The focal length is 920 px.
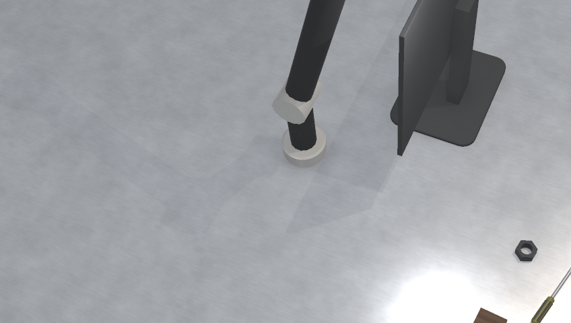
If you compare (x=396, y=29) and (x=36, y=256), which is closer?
(x=36, y=256)

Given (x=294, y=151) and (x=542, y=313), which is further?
(x=294, y=151)

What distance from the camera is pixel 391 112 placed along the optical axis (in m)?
1.771

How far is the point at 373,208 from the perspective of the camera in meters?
1.676

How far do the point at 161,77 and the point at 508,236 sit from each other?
2.491ft

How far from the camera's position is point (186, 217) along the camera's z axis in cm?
170.4

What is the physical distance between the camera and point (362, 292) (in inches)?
62.74

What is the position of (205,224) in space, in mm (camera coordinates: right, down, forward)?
(-147, 116, 1693)

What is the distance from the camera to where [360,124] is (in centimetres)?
177.4

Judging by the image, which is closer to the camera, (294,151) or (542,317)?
(542,317)

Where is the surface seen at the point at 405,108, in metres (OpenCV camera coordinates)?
(0.190, -0.083, 1.454)

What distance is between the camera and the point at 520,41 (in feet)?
6.043

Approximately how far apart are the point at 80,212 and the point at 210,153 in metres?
0.268

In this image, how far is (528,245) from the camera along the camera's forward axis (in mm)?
1598

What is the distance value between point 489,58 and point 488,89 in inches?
2.96

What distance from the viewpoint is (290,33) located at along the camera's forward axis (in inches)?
75.17

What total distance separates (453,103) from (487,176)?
16.7cm
